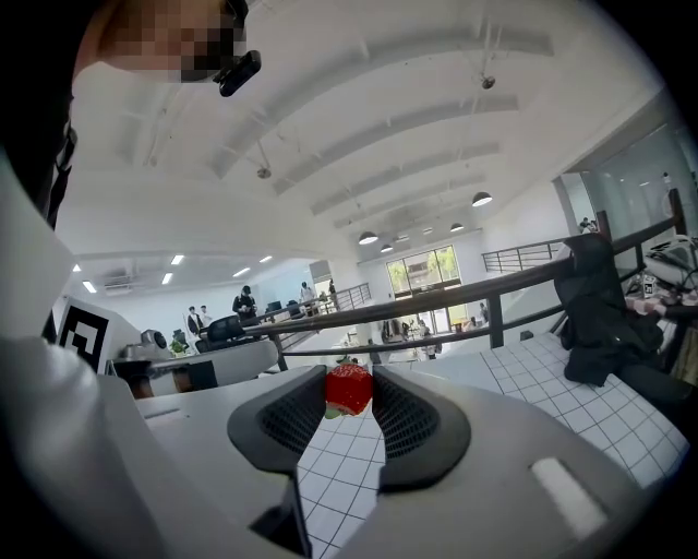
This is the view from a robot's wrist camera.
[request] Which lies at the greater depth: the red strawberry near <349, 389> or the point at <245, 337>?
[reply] My answer is the point at <245, 337>.
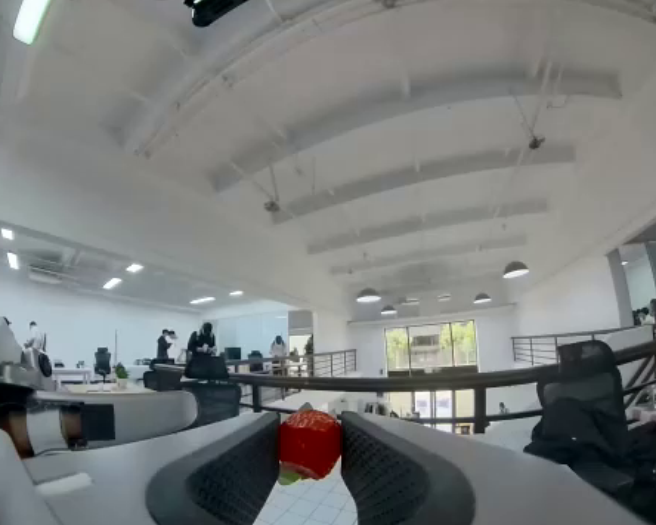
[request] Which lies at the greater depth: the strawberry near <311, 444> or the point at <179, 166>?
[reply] My answer is the point at <179, 166>.
